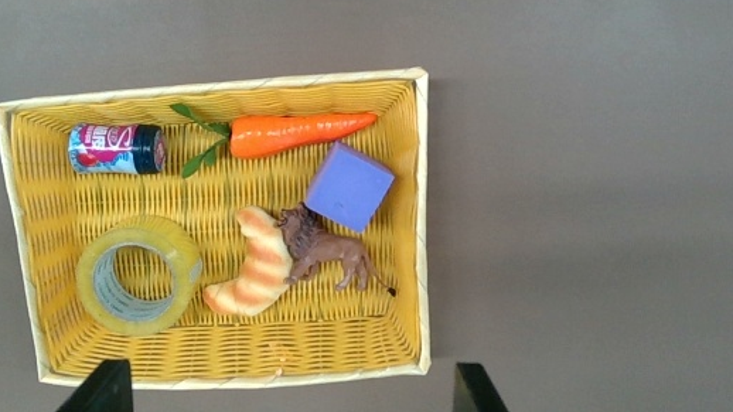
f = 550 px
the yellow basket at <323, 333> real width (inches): 15.1
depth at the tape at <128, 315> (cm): 54.8
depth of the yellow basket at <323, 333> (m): 0.569
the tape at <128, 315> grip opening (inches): 4.7
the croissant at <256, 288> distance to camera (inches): 21.4
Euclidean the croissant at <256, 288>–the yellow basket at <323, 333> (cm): 8.7
